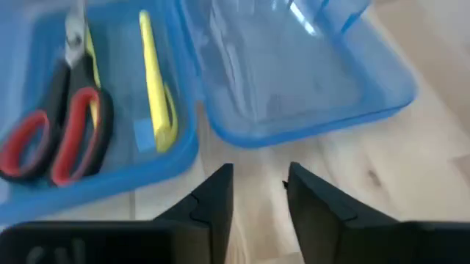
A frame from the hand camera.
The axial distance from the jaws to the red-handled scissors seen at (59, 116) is 6 centimetres.
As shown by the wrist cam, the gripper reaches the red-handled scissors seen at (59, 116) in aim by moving up.
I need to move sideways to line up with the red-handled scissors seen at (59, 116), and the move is 13 centimetres to the left.
